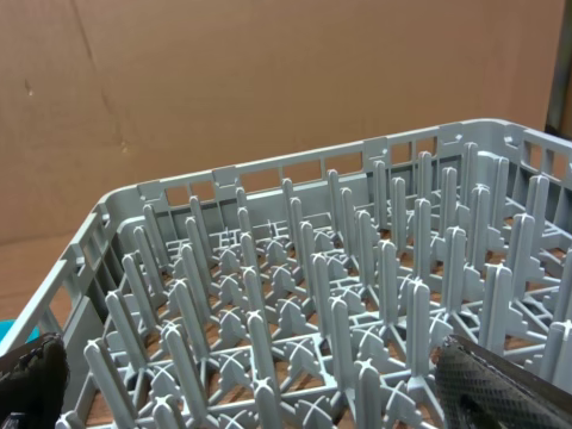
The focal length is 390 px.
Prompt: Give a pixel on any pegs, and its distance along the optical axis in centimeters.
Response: x=342, y=340, 25.6 centimetres

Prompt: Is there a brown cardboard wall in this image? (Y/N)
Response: Y

